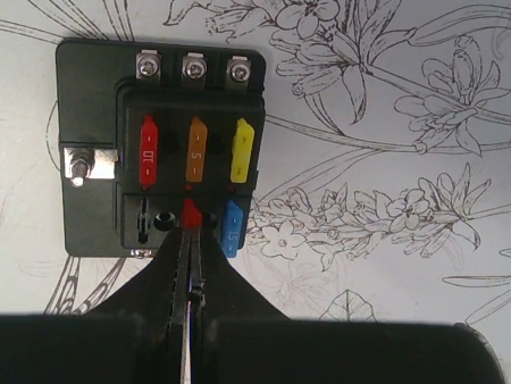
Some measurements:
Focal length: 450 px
tcp to the yellow fuse @ (243,139) along the approach axis, how far
The yellow fuse @ (243,139) is 2.1 centimeters ahead.
In 3D, how far are the fingertips from the small red fuse @ (150,131)?
Around 3.7 centimeters to the small red fuse @ (150,131).
For this frame, decide whether the end effector is aligned with the yellow fuse @ (243,139) to within 2 centimeters.
No
Please say distance from gripper finger tip until the blue fuse @ (233,215).
I estimate 2.1 centimeters.
